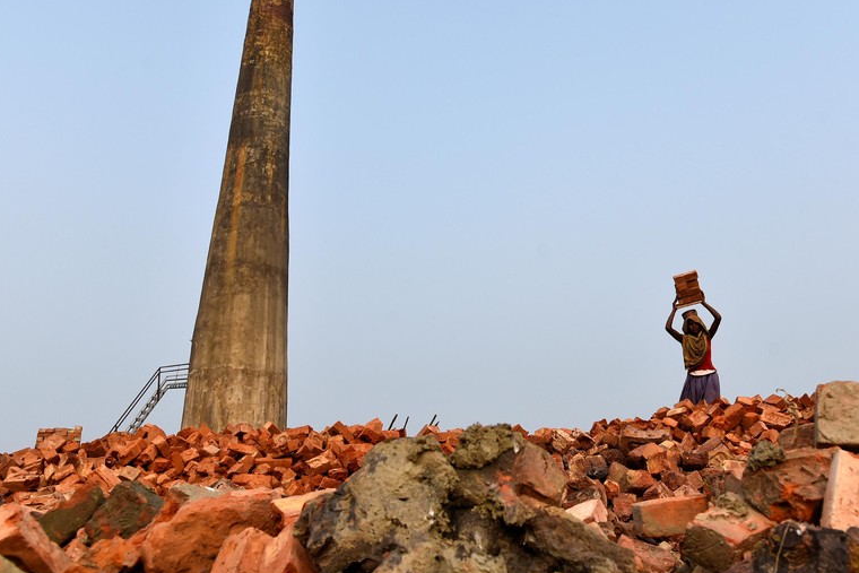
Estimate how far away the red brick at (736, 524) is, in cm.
353.9
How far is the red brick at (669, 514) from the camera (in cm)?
409.4
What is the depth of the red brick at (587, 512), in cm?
412.5
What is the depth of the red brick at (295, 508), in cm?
372.5
